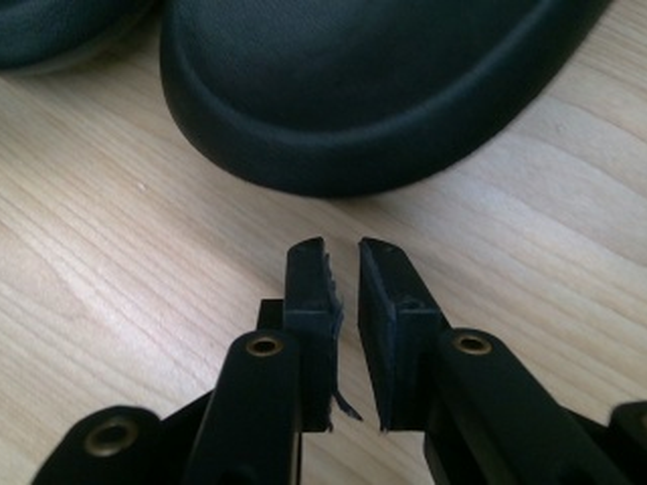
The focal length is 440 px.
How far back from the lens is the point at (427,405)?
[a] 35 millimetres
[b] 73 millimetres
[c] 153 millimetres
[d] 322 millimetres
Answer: b
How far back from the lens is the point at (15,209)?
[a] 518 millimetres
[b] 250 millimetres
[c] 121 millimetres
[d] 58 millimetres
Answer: c
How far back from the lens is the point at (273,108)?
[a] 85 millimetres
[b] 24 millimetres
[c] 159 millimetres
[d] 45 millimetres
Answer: a
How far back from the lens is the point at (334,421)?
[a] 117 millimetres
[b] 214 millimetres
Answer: a
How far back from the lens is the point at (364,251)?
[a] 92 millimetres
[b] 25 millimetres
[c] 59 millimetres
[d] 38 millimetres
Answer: a
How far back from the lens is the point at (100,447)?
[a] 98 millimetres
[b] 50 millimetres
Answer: b
